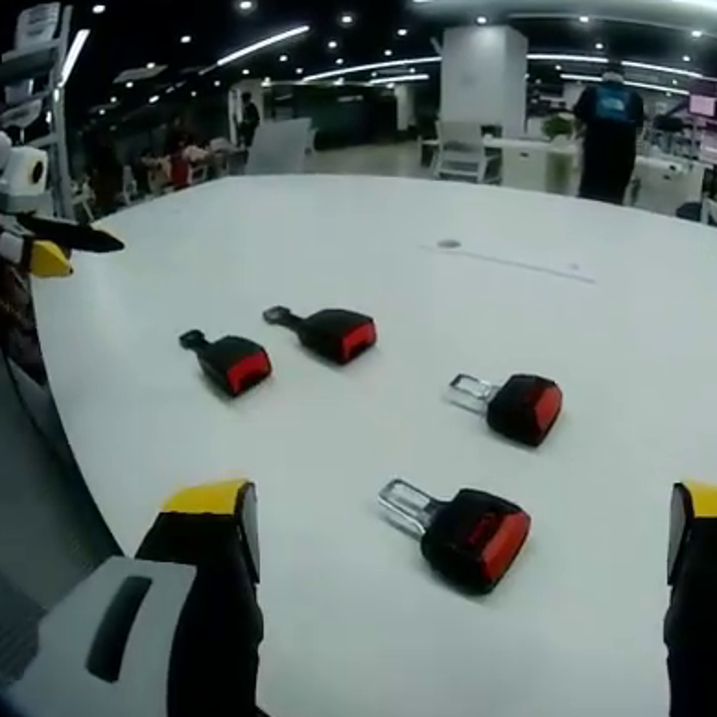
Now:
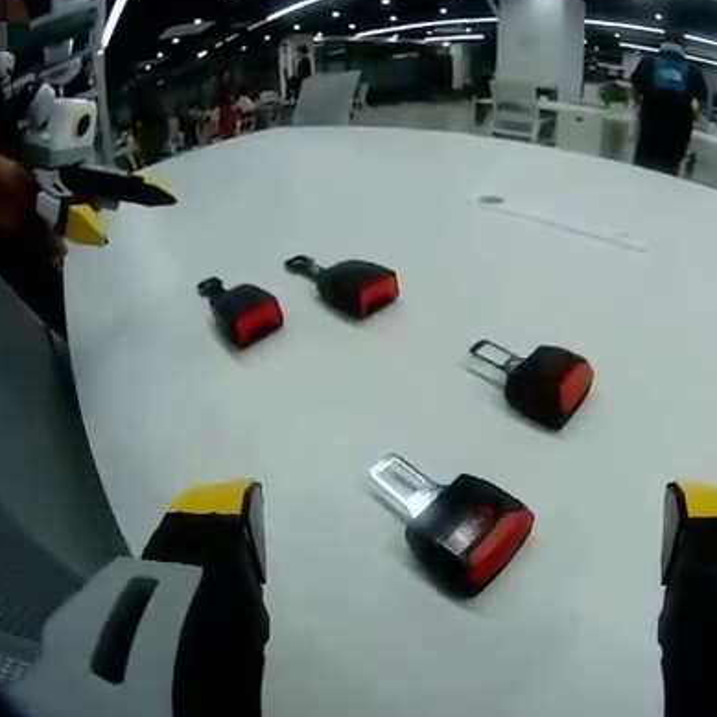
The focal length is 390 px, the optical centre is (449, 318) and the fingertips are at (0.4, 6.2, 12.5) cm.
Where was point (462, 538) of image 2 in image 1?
[472, 541]
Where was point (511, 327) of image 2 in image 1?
[483, 360]
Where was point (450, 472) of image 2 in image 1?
[451, 491]
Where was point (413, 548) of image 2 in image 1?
[428, 557]
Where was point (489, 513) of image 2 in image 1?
[492, 517]
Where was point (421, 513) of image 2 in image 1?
[430, 527]
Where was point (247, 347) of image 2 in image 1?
[240, 395]
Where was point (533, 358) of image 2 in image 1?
[508, 386]
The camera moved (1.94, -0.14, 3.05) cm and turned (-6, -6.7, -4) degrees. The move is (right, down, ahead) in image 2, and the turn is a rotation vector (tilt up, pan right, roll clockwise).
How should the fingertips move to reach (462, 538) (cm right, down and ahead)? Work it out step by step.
Match in image 1: (472, 541)
Lens distortion: too large to triangulate
Depth ≈ 15.1 cm
Right of the camera ≈ 0.6 cm
Down from the camera ≈ 9.6 cm
From the fingertips = (right, down, depth) - fingertips = (0.6, 9.6, 15.1) - (0.4, 6.2, 12.5) = (0.2, 3.4, 2.6) cm
Is that point where the fingertips would close? no
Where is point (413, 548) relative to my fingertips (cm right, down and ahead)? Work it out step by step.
Match in image 1: (428, 557)
Lens distortion: large, but it mostly cancels out here
Corrected for the turn = (428, 557) rotated by (6, 6.7, 4) degrees = (459, 503)
Shift in x = 459 - 413 = 46 px
Pixels from centre = 459 - 449 = 10 px
Depth = (focal length * move right - pixels from centre * move ahead) / shift = (390 * 1.94 - 10 * 3.05) / 46 = (756.6 - 30.5) / 46 = 726.1 / 46 = 15.8 cm
Right of the camera ≈ -1.7 cm
Down from the camera ≈ 10.7 cm
From the fingertips = (right, down, depth) - fingertips = (-1.7, 10.7, 15.8) - (0.4, 6.2, 12.5) = (-2.1, 4.5, 3.3) cm
Is that point where the fingertips would close? no
